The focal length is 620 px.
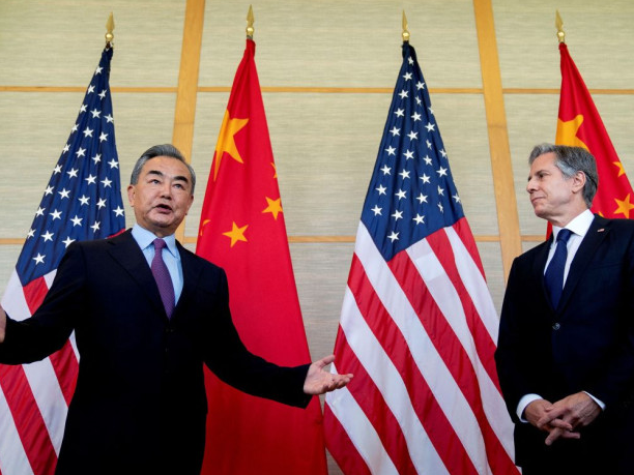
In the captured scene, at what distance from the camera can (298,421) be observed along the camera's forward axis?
7.76 feet

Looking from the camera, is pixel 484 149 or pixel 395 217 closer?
pixel 395 217

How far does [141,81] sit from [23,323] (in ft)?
7.07

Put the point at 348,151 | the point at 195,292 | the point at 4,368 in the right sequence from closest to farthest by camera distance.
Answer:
the point at 195,292 → the point at 4,368 → the point at 348,151

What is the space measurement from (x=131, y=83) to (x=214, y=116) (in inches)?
20.5

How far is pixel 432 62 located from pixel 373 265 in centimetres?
153

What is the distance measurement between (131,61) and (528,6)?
7.70ft

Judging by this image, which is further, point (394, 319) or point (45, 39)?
point (45, 39)

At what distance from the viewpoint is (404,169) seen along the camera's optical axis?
274 cm

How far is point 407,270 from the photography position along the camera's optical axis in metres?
2.56

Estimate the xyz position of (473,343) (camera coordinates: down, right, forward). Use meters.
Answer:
(0.42, 0.63, 2.47)

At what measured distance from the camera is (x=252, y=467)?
2293mm

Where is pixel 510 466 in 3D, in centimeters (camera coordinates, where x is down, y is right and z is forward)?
(88, 74, 236)

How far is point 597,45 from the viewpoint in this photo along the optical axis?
141 inches

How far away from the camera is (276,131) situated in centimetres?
334

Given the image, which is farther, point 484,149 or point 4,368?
point 484,149

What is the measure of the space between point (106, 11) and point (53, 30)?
1.03ft

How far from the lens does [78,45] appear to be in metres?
3.52

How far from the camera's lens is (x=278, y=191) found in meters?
2.71

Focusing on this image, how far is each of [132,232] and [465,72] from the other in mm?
2281

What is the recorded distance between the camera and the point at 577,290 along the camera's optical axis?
1.87 m

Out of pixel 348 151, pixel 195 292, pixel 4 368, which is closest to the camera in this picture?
pixel 195 292

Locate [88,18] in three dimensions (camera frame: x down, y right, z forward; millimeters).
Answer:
(-1266, -1316, 3595)
